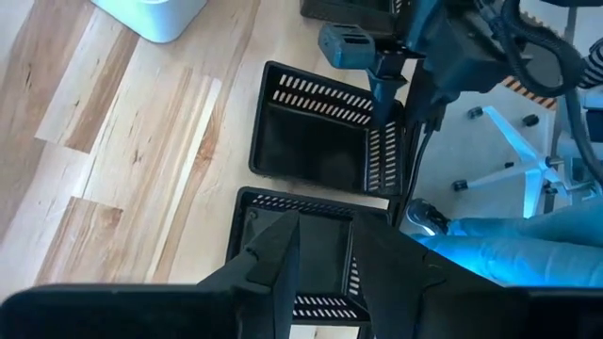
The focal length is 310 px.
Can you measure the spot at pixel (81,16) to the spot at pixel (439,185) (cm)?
Around 139.9cm

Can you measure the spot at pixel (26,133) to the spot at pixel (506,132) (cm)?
Around 176.3cm

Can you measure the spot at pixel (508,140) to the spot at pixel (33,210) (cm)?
Around 180.4cm

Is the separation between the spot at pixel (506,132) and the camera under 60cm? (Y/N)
N

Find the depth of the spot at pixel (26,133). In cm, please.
Around 25.9cm

